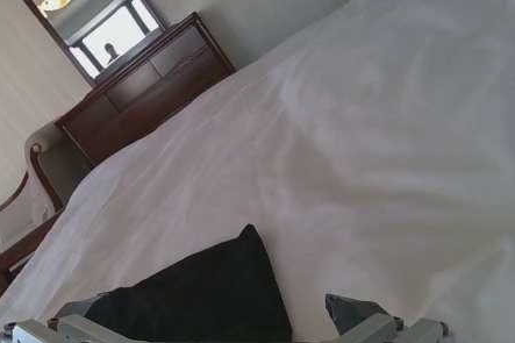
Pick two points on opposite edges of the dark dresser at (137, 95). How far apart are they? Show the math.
Actual size ~ 111.4 cm
Edges: (75, 141), (214, 40)
Size in pixels = sqrt((214 - 75)**2 + (141 - 40)**2) = 172 px
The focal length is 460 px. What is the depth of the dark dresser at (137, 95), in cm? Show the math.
Distance = focal length * actual size / size in pixels = 460 * 111.4 / 172 = 297.9 cm
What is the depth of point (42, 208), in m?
3.111
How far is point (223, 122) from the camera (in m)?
0.841
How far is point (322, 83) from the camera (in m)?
0.615
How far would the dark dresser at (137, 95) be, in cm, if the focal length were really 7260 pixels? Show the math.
Distance = focal length * actual size / size in pixels = 7260 * 111.4 / 172 = 4702.1 cm
